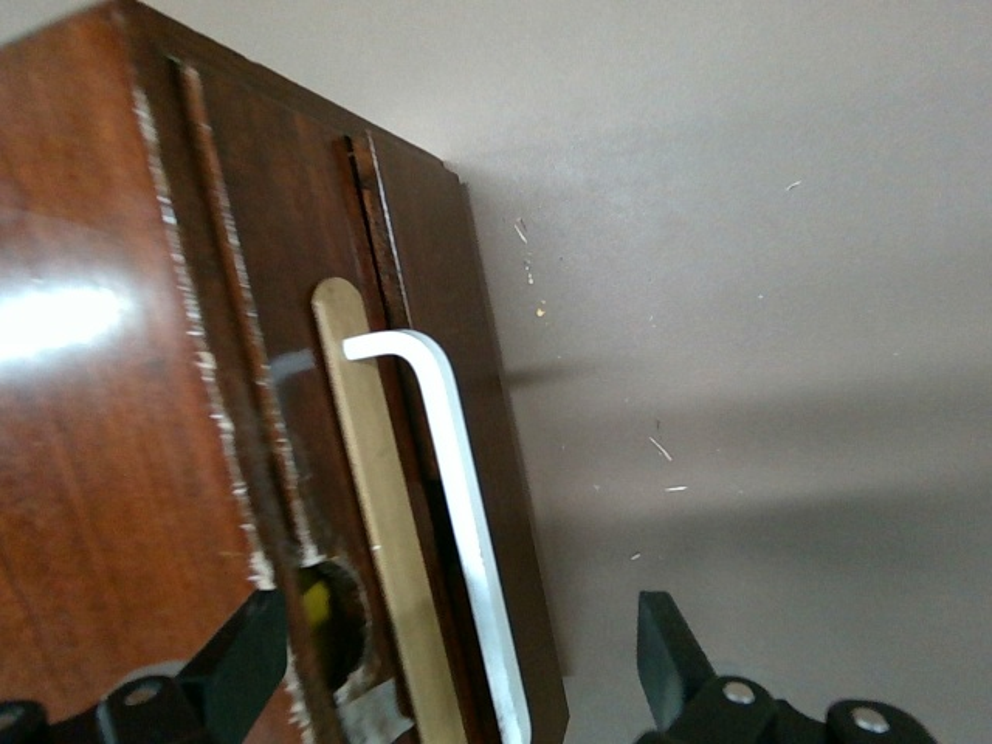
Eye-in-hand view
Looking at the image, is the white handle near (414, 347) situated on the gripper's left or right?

left

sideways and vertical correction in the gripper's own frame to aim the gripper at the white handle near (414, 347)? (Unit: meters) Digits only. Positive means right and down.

[-0.016, -0.070]

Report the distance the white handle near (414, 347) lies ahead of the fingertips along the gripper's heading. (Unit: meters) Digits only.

0.027

